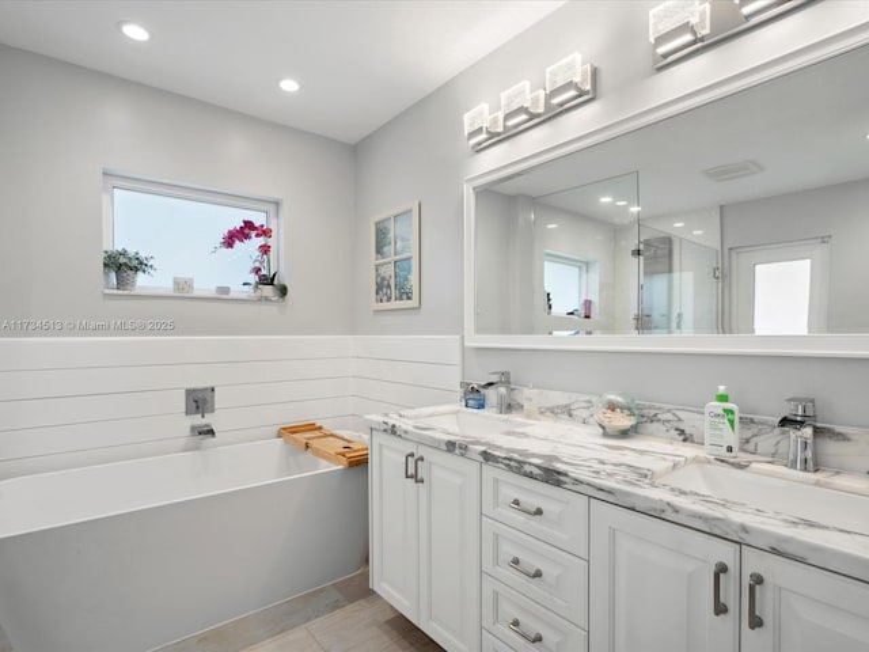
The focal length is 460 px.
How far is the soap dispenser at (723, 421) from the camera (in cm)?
131.2
